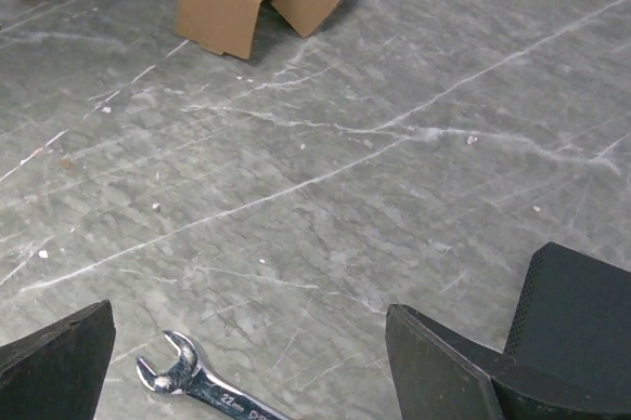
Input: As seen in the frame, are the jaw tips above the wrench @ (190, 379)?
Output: Yes.
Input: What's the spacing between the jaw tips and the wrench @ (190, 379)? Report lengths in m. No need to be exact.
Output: 0.19 meters from the fingertips.
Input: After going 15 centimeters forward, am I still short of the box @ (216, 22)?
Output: yes
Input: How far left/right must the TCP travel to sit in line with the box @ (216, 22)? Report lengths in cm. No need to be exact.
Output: Close to 4 centimeters left.
